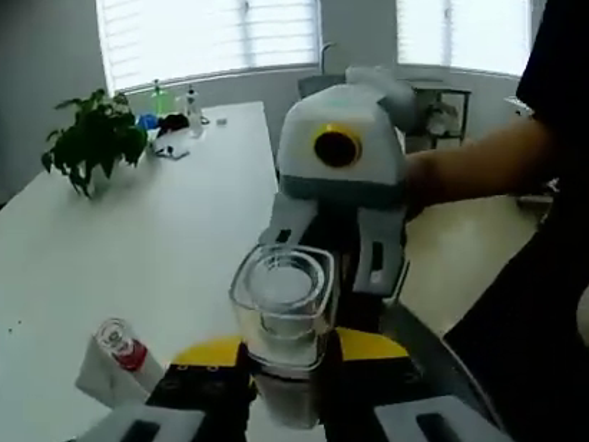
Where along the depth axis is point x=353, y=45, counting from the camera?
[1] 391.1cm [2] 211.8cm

2

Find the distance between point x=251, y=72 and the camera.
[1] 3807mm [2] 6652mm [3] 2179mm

3

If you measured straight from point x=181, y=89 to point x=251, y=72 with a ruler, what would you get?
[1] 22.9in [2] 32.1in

1

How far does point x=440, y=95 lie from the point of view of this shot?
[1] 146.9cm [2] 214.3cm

2

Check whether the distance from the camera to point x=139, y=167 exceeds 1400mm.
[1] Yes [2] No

2

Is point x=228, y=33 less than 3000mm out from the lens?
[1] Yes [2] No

1

